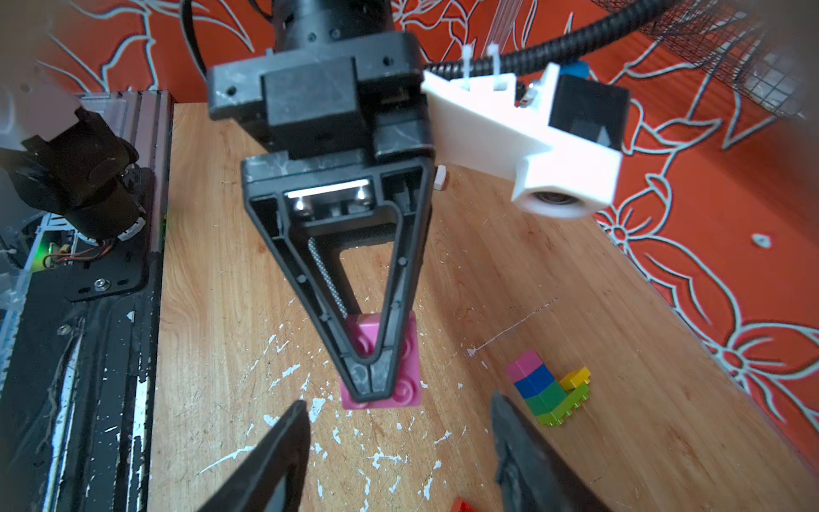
tool-frame move to the pink brick seen at (362, 324) = Left: 18 mm, up: 2 mm, forward: 39 mm.
